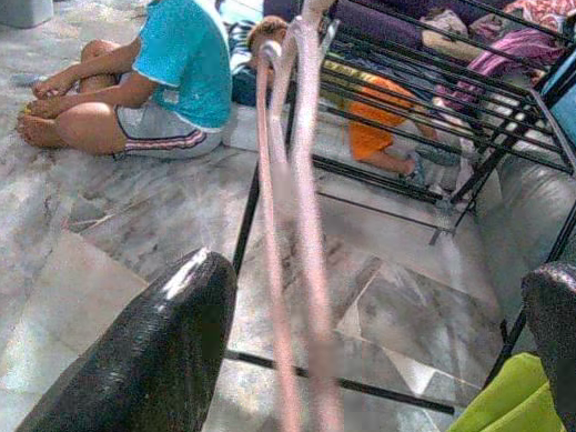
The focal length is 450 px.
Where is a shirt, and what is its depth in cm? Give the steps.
Pixel: (184, 54)
Edges: (137, 58), (229, 58)
Span in the image = 229 - 137 = 92 px
Actual span ≈ 22.5 cm
Depth = focal length × actual span / span in the image = 450 × 22.5 / 92 = 110.1 cm
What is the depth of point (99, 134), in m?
1.097
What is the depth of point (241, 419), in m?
0.820
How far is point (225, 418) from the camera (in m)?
0.813
